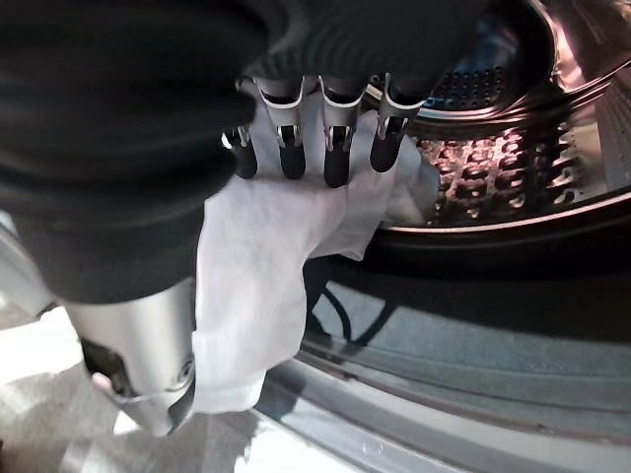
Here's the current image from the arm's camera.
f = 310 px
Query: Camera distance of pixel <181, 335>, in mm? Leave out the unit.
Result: 79
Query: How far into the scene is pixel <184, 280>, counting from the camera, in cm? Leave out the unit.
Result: 7.1
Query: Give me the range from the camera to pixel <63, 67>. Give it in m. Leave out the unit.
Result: 0.040
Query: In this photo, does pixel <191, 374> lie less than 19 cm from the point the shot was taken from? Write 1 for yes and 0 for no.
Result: 1
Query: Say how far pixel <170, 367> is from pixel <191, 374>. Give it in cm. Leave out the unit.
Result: 1.0
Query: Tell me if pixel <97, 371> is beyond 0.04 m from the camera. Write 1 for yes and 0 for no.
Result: 1
